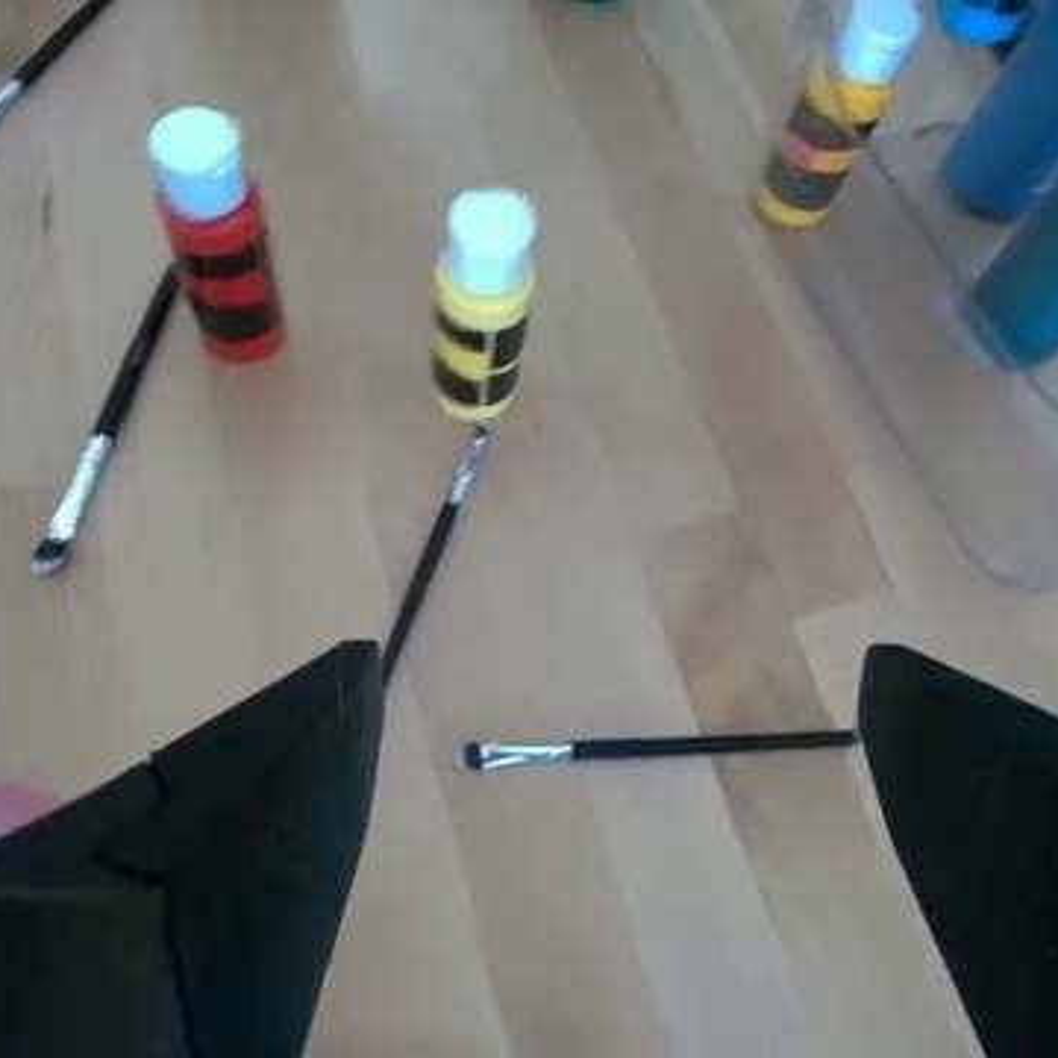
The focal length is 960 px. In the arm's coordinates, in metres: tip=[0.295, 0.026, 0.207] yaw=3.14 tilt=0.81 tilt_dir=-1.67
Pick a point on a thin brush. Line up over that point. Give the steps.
Thin brush: pixel (665, 753)
Going straight down, the gripper lands at: (506, 872)
Offset right in the image ≈ 0.054 m
Offset up in the image ≈ 0.039 m
Image right, in the arm's axes = (cos(yaw), sin(yaw)) = (cos(3.14), sin(3.14)) = (-1.000, 0.002)
Image up, in the arm's axes = (-sin(yaw), cos(yaw)) = (-0.002, -1.000)
Move = offset right · image right + offset up · image up = 0.054 · (-1.000, 0.002) + 0.039 · (-0.002, -1.000) = (-0.054, -0.039) m
New position = tip + move = (0.295, 0.026) + (-0.054, -0.039) = (0.241, -0.013) m
Length of the move = √((-0.054)² + (-0.039)²) = 0.067 m
Lined up already (within 0.02 m)? 0.067 ≥ 0.02, so no
